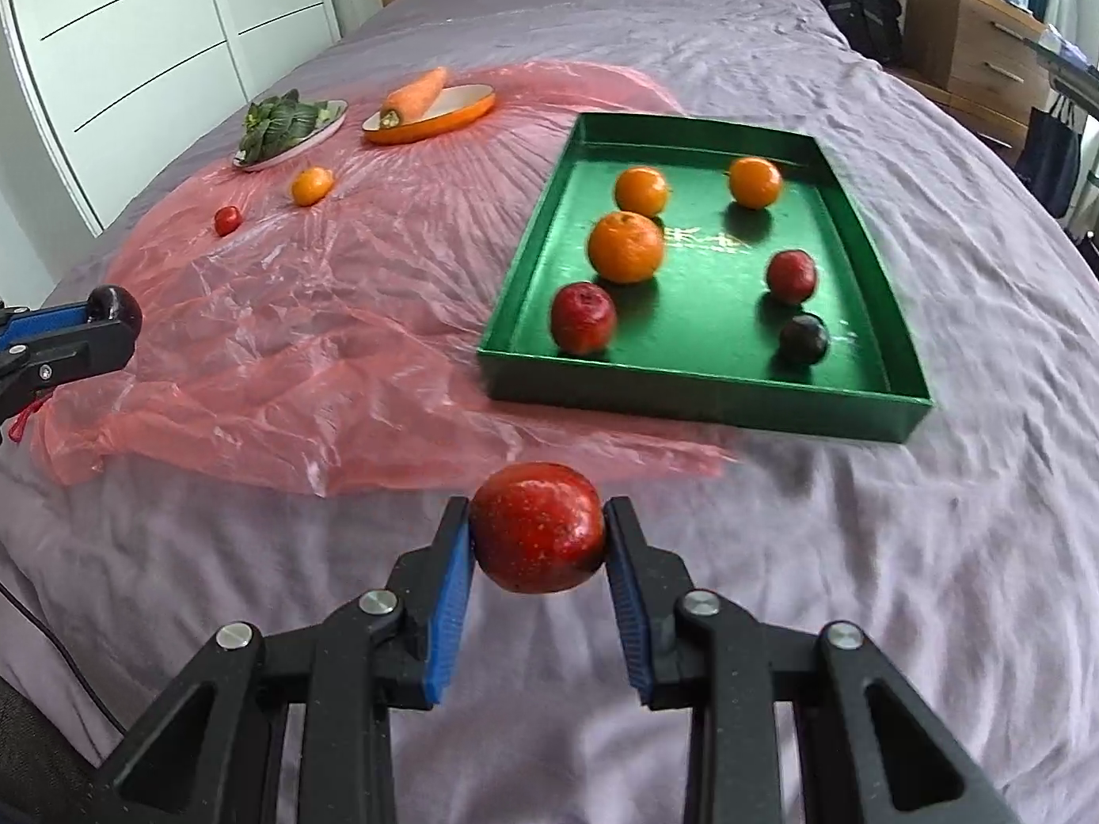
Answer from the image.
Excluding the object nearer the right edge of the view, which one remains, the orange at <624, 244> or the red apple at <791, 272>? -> the orange
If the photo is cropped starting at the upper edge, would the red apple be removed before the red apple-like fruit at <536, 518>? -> yes
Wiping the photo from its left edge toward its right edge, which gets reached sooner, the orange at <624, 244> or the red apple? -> the orange
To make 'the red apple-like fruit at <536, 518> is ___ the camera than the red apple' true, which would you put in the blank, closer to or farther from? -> closer to
